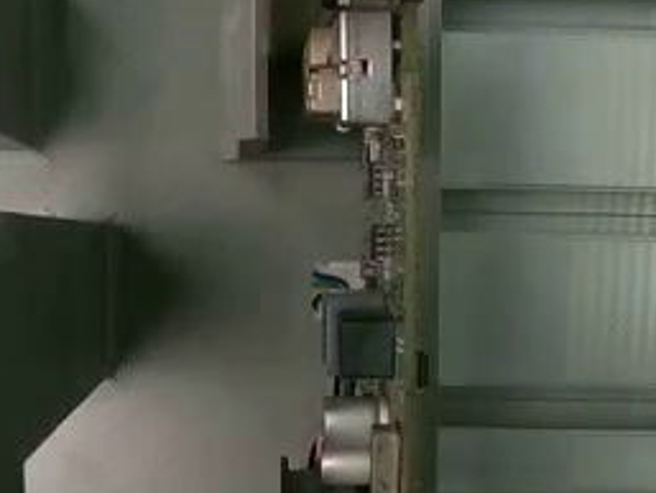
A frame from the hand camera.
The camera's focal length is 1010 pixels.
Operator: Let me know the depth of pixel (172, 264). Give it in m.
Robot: 0.197 m.
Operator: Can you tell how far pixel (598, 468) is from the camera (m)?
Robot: 0.207 m.
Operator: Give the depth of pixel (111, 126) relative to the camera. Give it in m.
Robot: 0.196 m.
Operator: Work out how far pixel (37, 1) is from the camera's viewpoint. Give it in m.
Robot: 0.183 m.
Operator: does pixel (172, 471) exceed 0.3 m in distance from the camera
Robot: No.
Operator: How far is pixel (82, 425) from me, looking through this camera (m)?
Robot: 0.195 m.
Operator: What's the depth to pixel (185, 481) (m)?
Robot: 0.197 m.
